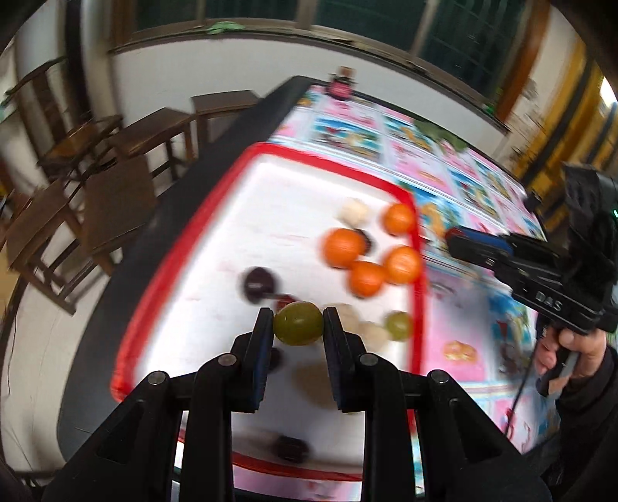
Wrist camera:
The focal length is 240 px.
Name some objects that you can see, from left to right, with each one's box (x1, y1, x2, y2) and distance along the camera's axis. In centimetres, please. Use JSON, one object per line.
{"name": "brown wooden stool", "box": [82, 155, 156, 255], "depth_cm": 55.4}
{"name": "brown wooden stool", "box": [108, 108, 194, 181], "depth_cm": 78.4}
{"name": "white tray red rim", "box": [110, 143, 426, 481], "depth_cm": 15.0}
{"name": "brown wooden chair", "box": [192, 90, 259, 151], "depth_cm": 97.8}
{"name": "dark purple round fruit", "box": [243, 267, 277, 304], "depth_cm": 16.9}
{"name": "dark purple round fruit", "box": [268, 347, 283, 373], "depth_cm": 16.0}
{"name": "dark purple round fruit", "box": [273, 436, 310, 464], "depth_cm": 11.5}
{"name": "dark purple round fruit", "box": [275, 294, 300, 314], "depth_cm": 17.1}
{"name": "beige round mushroom", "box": [323, 303, 361, 334], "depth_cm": 16.5}
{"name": "beige round mushroom", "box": [358, 322, 389, 353], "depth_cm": 15.7}

